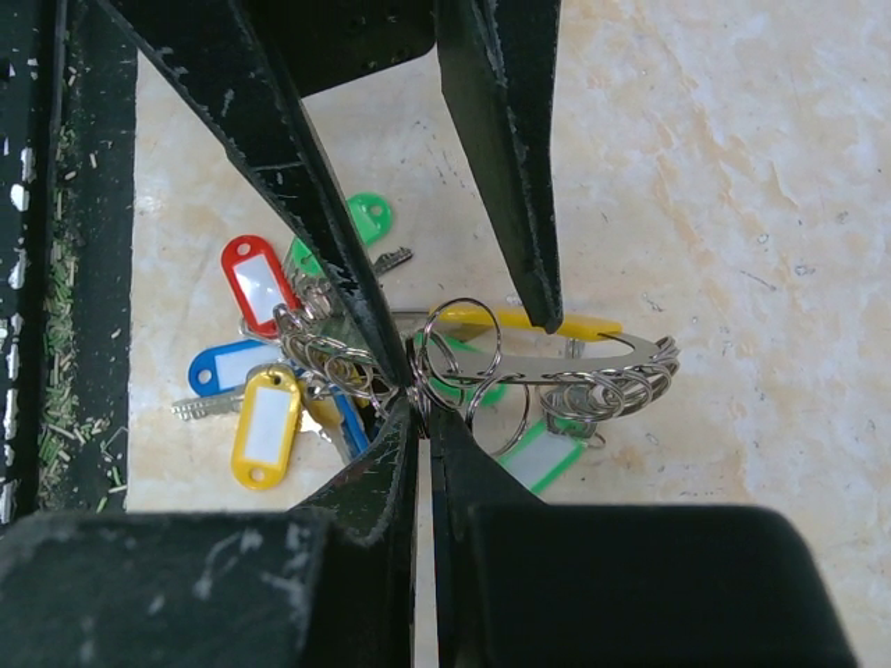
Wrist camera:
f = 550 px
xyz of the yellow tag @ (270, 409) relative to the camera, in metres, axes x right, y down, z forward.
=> -0.070, 0.029, 0.219
